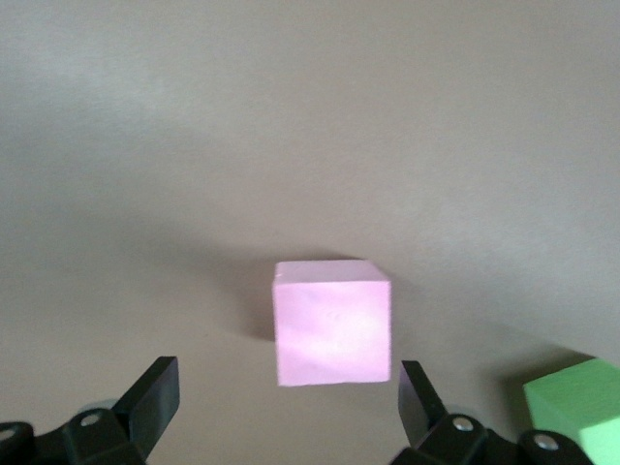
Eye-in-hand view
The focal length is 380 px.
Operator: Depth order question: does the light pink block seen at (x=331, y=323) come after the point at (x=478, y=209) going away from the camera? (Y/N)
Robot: N
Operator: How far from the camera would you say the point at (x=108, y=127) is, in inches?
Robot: That's 9.6 in.
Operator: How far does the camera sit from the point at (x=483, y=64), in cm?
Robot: The depth is 24.7 cm.
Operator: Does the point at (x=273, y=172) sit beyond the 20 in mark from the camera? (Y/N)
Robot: N
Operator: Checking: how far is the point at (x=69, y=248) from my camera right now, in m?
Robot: About 0.252 m from the camera.
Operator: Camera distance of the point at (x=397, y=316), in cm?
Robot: Approximately 26.8 cm.
